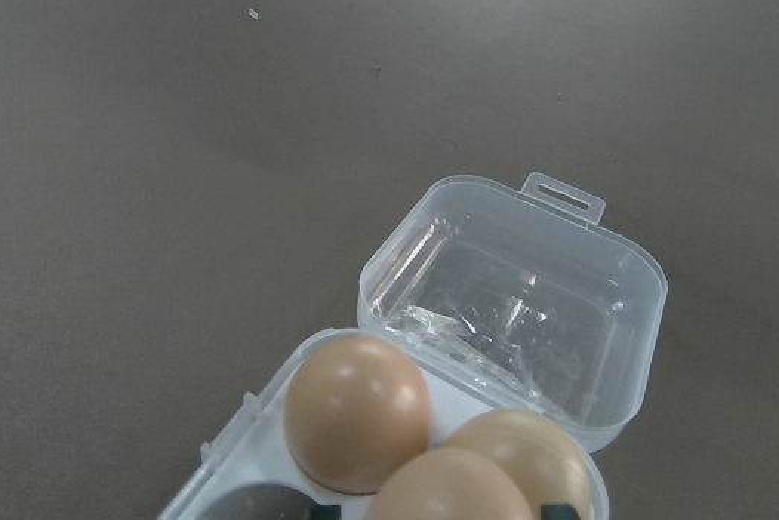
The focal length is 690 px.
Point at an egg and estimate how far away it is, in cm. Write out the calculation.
Position in the image: (357, 408)
Edge pixels: (297, 461), (413, 365)
Size in pixels = √((413 − 297)² + (461 − 365)²) = 151 px
True size ≈ 4.0 cm
Depth = focal length × true size / size in pixels = 690 × 4.0 / 151 = 18.3 cm
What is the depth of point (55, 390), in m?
0.229
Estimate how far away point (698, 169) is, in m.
0.374
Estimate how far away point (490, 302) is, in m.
0.278
